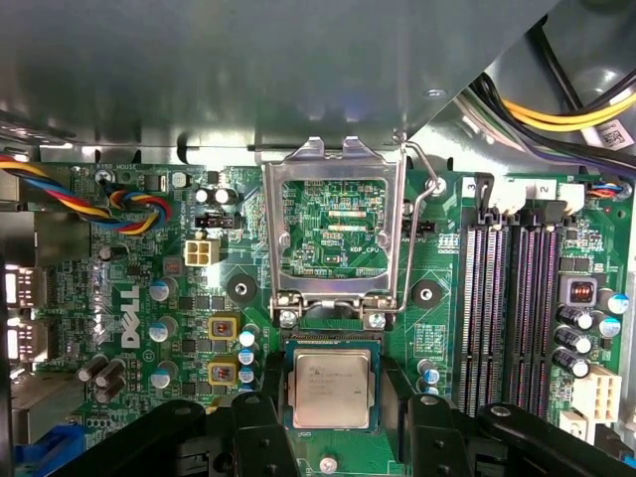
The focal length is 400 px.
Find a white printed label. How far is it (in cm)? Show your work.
Pixel: (614, 136)
Edges: (602, 140), (626, 130)
Size in pixels = √((626 − 602)² + (140 − 130)²) = 26 px
Physical size ≈ 1.0 cm
Distance = focal length × physical size / size in pixels = 400 × 1.0 / 26 = 15.4 cm
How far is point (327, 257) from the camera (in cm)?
15.8
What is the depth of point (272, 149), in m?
0.160
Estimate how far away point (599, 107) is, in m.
0.116
